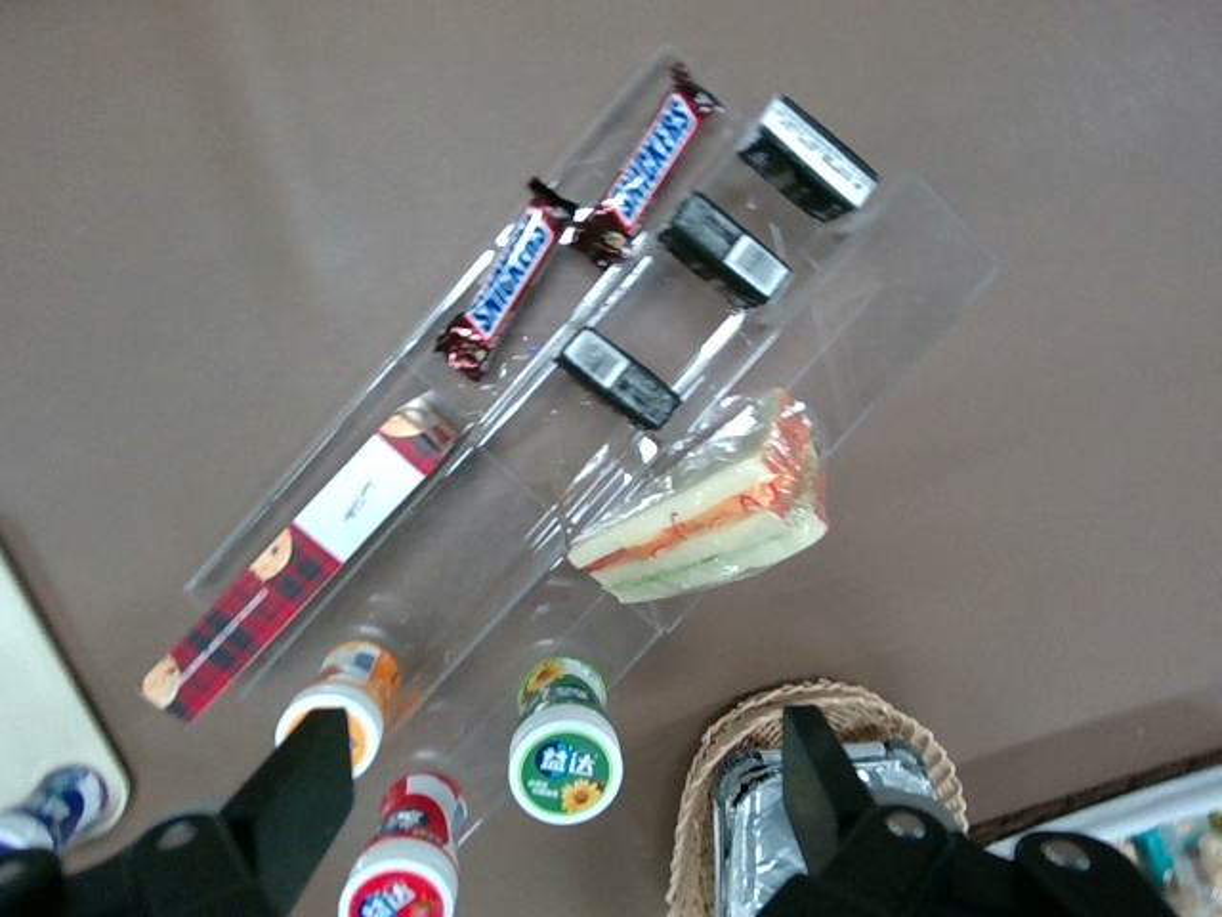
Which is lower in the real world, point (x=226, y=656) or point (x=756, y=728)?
point (x=756, y=728)

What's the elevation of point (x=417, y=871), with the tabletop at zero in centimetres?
22.9 cm

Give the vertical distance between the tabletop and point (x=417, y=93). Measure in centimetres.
0.0 cm

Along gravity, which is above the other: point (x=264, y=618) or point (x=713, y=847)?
point (x=264, y=618)

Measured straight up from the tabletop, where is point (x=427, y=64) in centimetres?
0.0 cm

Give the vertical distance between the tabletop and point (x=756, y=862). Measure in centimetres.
5.7 cm

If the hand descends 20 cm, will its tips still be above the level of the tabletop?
yes

